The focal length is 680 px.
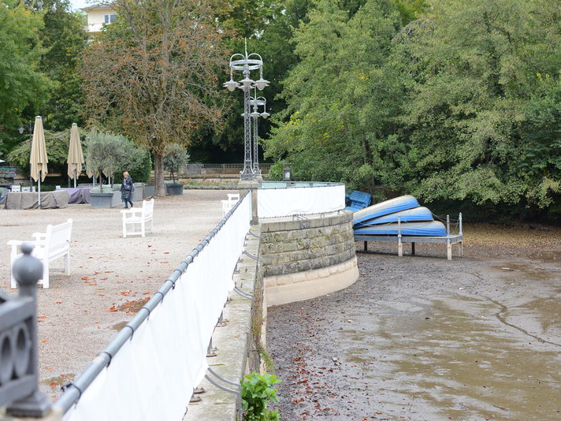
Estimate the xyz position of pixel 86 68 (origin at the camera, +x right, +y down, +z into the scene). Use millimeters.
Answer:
(-9602, -6994, 34015)

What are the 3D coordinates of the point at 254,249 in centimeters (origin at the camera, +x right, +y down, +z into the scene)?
(-51, 75, 1312)

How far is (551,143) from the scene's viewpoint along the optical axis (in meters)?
30.3

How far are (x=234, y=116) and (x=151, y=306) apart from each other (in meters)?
51.5

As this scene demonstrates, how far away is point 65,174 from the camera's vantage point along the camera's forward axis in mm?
50720

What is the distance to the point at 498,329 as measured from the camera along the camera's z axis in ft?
50.2

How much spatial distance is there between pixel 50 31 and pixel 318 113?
1225 inches

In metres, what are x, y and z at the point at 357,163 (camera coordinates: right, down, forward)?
(4.01, -2.45, 35.65)

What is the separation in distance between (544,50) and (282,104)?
27.8 m

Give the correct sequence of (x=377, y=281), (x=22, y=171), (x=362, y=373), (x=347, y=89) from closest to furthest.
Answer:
(x=362, y=373)
(x=377, y=281)
(x=347, y=89)
(x=22, y=171)

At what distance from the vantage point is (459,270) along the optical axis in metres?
23.2

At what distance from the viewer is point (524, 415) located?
32.5 feet

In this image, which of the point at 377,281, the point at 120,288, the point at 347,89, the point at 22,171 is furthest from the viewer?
the point at 22,171

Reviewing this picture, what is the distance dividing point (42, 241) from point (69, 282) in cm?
125

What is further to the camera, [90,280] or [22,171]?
[22,171]

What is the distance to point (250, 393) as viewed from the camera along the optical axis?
610cm

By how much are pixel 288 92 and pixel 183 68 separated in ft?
22.7

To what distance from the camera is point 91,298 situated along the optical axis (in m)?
9.06

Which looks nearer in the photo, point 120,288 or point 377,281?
point 120,288

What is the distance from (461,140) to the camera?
3270 cm

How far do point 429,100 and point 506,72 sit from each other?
372 centimetres

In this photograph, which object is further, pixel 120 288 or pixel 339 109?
pixel 339 109

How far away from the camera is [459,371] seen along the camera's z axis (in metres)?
12.1
